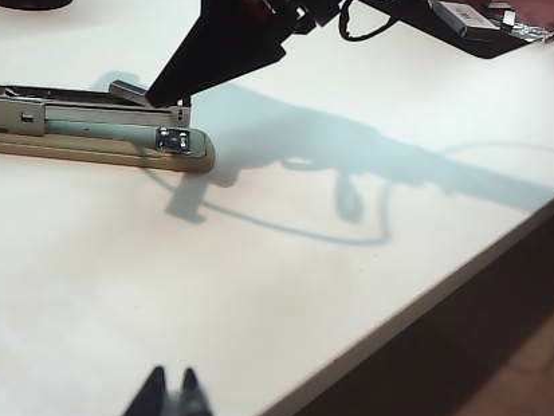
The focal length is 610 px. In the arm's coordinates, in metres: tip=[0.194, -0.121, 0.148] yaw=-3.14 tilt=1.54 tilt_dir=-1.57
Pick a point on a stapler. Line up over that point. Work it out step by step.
Stapler: at (59, 125)
Spot straight below the gripper: below the image
Gap right in the image ≈ -0.085 m
Gap up in the image ≈ 0.254 m
Image right, in the arm's axes = (cos(yaw), sin(yaw)) = (cos(-3.14), sin(-3.14)) = (-1.000, -0.002)
Image up, in the arm's axes = (-sin(yaw), cos(yaw)) = (0.002, -1.000)
Move = gap right · image right + gap up · image up = -0.085 · (-1.000, -0.002) + 0.254 · (0.002, -1.000) = (0.086, -0.254) m
Target = tip + move = (0.194, -0.121) + (0.086, -0.254) = (0.280, -0.375) m
Length of the move = √(0.086² + (-0.254)²) = 0.268 m
Already lined up (within 0.02 m)? 0.268 ≥ 0.02, so no
